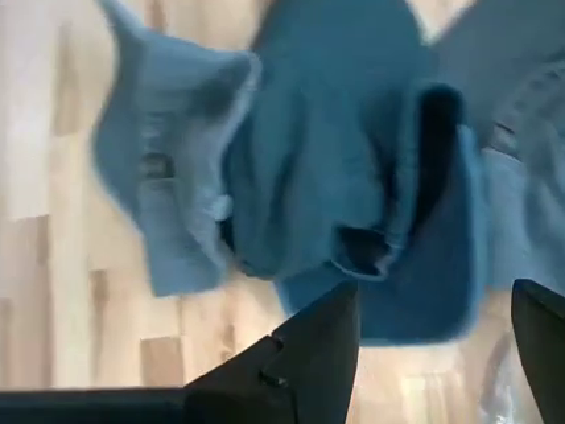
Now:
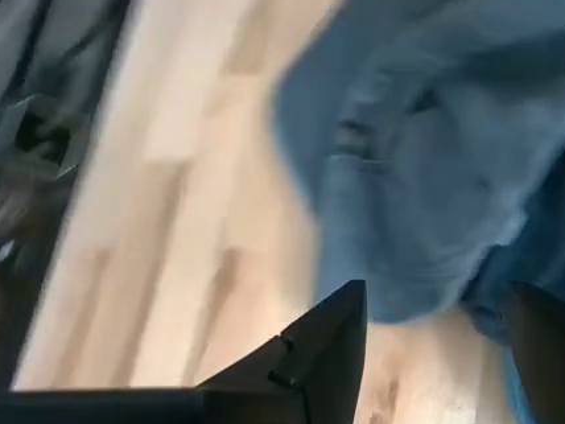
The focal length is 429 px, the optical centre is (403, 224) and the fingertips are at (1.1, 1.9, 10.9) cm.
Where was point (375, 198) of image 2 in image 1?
[176, 205]
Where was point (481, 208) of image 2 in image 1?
[195, 201]
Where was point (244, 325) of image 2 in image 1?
[124, 321]
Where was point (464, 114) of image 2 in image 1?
[186, 139]
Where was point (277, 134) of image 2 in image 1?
[105, 175]
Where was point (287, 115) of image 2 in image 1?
[106, 160]
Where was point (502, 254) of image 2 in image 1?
[238, 223]
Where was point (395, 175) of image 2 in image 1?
[177, 186]
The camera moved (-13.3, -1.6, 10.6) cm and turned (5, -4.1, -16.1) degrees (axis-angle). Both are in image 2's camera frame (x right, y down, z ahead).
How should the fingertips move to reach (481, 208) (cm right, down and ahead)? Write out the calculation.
Same point in image 1: (195, 201)
Lens distortion: small
Without the rotation = (195, 201) rotated by (-5, 4.1, 16.1) degrees = (241, 188)
Shift in x = 241 - 481 = -240 px
Pixels from centre = 241 - 403 = -162 px
Depth = (focal length × move right - pixels from centre × move ahead) / shift = (429 × (-13.3) - (-162) × 10.6) / (-240) = (-5705.7 - (-1717.2)) / (-240) = -3988.5 / (-240) = 16.6 cm
Right of the camera = (x - centre x) × depth / focal length = (481 - 403) × 16.6 / 429 = 3.0 cm
Down from the camera = (y - centre y) × depth / focal length = (208 - 224) × 16.6 / 429 = -0.6 cm
Offset = (right, down, depth) - fingertips = (3.0, -0.6, 16.6) - (1.1, 1.9, 10.9) = (1.9, -2.5, 5.7) cm
Would closing now pinch that exact spot? no
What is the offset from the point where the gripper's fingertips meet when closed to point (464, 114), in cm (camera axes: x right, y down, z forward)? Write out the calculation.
Same point in image 1: (186, 139)
Lens distortion: small
Without the rotation = (186, 139) rotated by (-5, 4.1, 16.1) degrees = (252, 129)
Shift in x = 252 - 464 = -212 px
Pixels from centre = 252 - 403 = -151 px
Depth = (focal length × move right - pixels from centre × move ahead) / shift = (429 × (-13.3) - (-151) × 10.6) / (-212) = (-5705.7 - (-1600.6)) / (-212) = -4105.1 / (-212) = 19.4 cm
Right of the camera = (x - centre x) × depth / focal length = (464 - 403) × 19.4 / 429 = 2.8 cm
Down from the camera = (y - centre y) × depth / focal length = (114 - 224) × 19.4 / 429 = -5.0 cm
Offset = (right, down, depth) - fingertips = (2.8, -5.0, 19.4) - (1.1, 1.9, 10.9) = (1.7, -6.9, 8.5) cm
Would closing now pinch that exact spot? no
